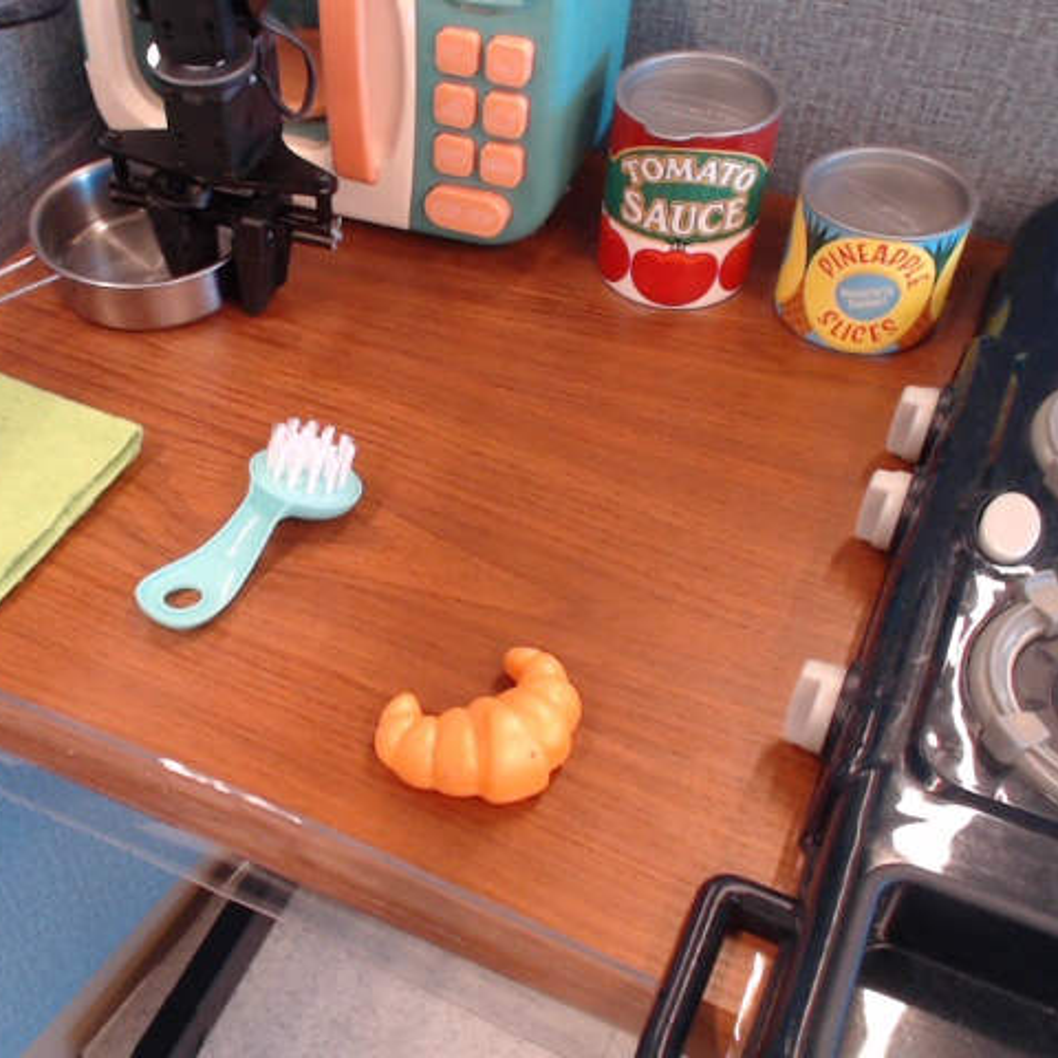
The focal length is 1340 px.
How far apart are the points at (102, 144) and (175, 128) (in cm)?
4.2
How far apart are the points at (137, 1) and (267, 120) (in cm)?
7.0
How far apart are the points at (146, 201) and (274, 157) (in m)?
0.055
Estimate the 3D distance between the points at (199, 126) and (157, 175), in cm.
4.2
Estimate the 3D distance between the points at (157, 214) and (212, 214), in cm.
2.2
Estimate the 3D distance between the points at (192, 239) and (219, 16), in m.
0.108
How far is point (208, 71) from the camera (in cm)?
48.2
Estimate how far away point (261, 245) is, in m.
0.529
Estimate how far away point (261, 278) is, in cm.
54.1
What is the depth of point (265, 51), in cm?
51.3
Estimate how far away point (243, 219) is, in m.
0.529
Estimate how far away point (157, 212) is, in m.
0.538
